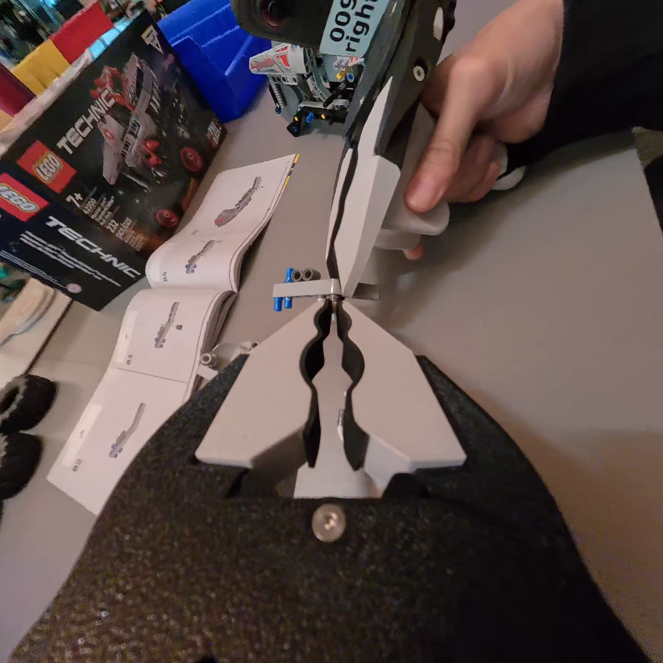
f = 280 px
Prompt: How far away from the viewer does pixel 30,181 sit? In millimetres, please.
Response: Around 237 millimetres

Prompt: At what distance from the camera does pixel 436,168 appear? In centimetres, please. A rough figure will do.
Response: Around 14 centimetres

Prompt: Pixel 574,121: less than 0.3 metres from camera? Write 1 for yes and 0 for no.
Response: 1

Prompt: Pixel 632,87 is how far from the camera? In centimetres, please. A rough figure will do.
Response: Around 14 centimetres

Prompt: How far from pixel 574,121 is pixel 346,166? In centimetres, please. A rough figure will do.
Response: Around 13 centimetres

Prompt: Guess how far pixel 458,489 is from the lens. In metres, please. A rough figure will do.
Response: Around 0.06 metres

